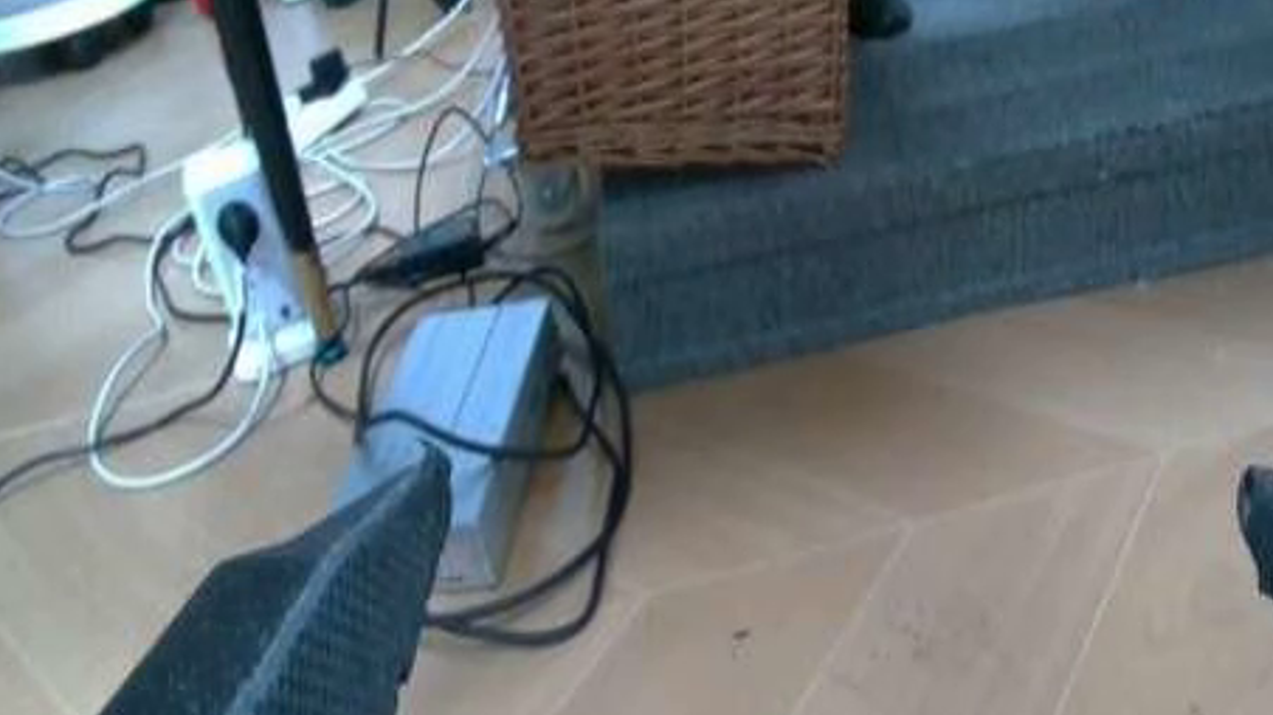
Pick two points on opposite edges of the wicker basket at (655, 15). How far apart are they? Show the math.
True size ≈ 28.7 cm
Edge pixels: (502, 15), (846, 15)
Size in the image = 846 − 502 = 344 px
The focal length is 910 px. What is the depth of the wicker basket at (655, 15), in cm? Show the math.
Depth = focal length × true size ÷ size in the image = 910 × 28.7 ÷ 344 = 75.9 cm
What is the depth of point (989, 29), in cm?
99.4
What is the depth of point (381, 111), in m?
1.463
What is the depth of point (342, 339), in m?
0.960
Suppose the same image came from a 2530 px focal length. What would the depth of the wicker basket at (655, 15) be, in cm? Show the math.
Depth = focal length × true size ÷ size in the image = 2530 × 28.7 ÷ 344 = 211.1 cm
